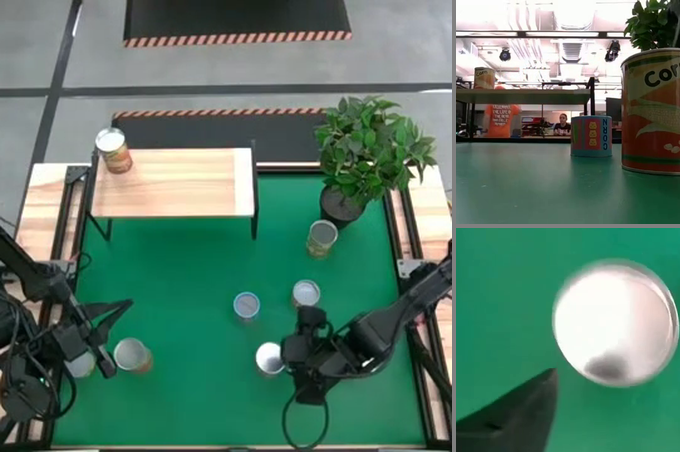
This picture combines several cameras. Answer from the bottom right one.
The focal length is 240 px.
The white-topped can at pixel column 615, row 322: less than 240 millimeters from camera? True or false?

true

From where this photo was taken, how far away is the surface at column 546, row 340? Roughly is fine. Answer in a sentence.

The distance from the camera to the surface at column 546, row 340 comes out to 238 millimeters.

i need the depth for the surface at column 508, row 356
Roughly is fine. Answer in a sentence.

The depth of the surface at column 508, row 356 is 240 millimeters.

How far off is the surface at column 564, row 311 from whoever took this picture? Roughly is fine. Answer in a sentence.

The surface at column 564, row 311 appears at a camera distance of 144 millimeters.

